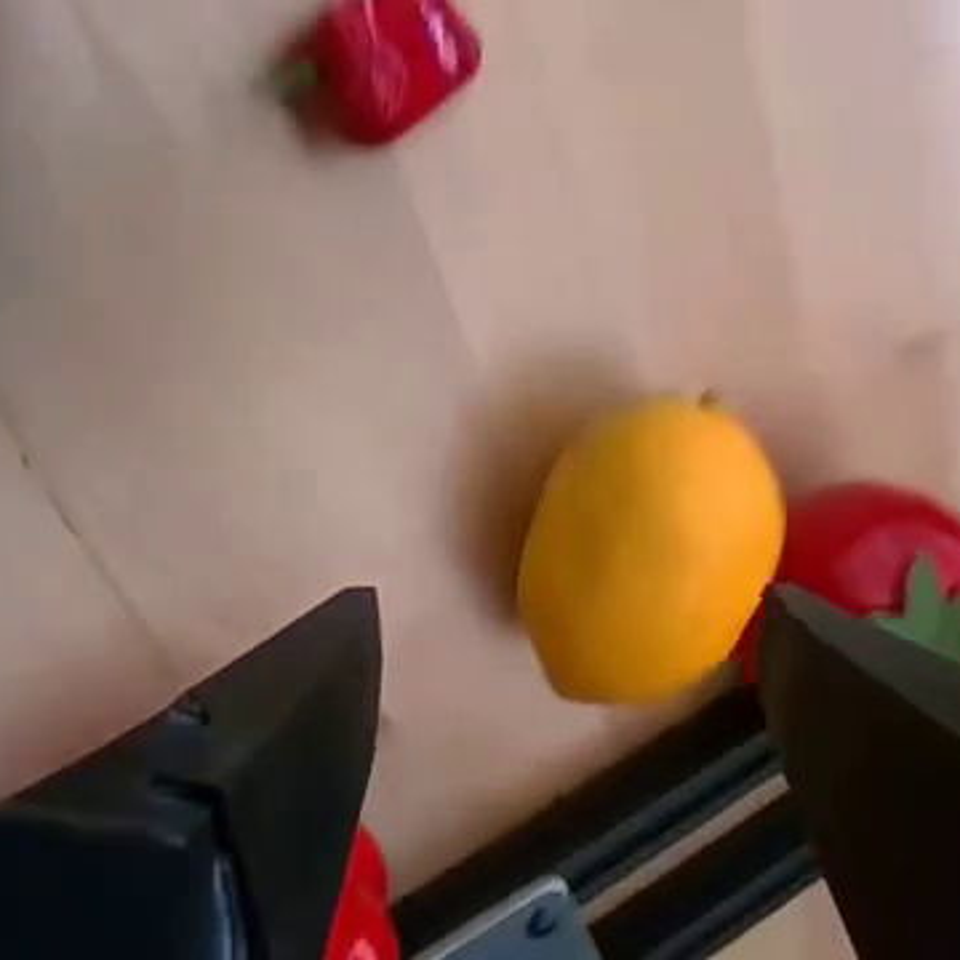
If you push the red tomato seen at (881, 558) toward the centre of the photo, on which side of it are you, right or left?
right

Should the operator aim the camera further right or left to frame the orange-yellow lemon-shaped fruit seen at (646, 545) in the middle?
right

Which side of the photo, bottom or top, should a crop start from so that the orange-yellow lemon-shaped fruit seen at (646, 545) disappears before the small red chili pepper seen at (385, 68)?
bottom

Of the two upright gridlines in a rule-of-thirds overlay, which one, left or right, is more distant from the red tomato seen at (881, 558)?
left

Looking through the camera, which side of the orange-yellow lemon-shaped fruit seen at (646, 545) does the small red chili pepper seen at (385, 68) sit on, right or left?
left

